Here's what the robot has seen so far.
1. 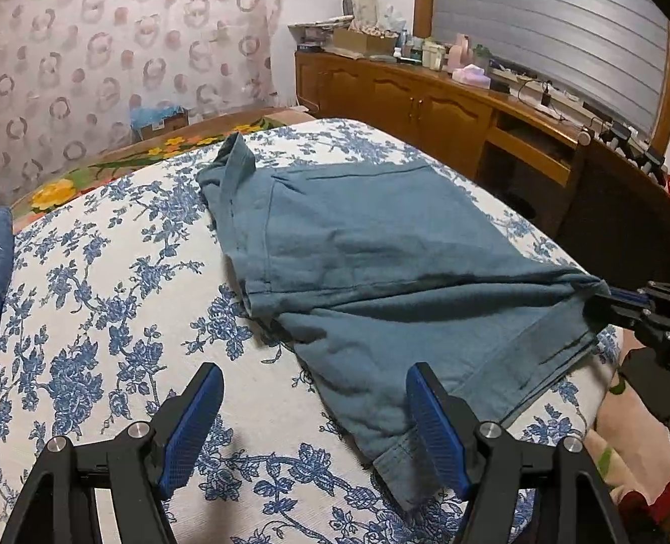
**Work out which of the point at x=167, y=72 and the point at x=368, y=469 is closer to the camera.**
point at x=368, y=469

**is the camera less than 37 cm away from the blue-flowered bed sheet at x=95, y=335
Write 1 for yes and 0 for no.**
1

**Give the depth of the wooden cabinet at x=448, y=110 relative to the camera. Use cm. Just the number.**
116.7

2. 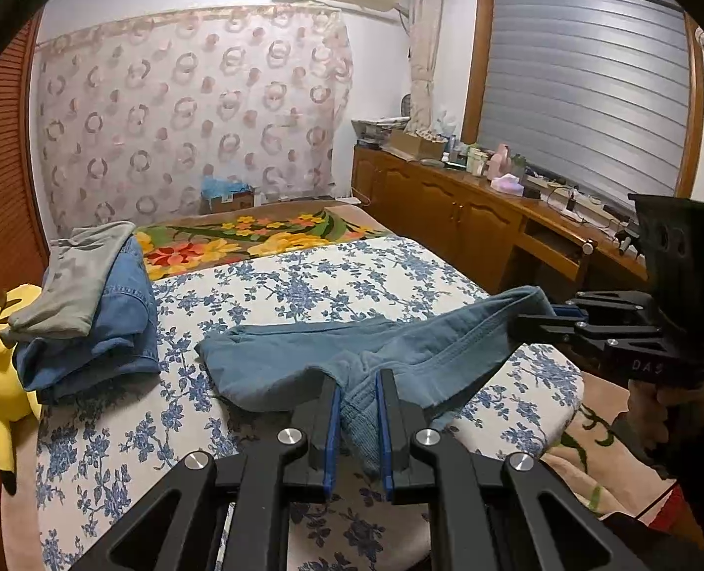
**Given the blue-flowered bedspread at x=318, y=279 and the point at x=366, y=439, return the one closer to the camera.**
point at x=366, y=439

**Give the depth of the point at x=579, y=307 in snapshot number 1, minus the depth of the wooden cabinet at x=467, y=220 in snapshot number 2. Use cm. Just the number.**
-133.9

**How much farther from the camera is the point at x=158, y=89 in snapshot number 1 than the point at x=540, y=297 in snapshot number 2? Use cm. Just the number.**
126.9

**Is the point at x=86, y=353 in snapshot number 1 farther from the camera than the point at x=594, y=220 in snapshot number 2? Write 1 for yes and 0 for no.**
0

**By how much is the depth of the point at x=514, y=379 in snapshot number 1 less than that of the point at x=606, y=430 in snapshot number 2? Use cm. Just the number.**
29.9

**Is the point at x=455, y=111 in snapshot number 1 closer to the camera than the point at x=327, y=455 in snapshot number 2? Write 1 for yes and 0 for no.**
0

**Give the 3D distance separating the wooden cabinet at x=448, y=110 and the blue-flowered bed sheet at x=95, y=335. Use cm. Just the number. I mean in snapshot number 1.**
142.0

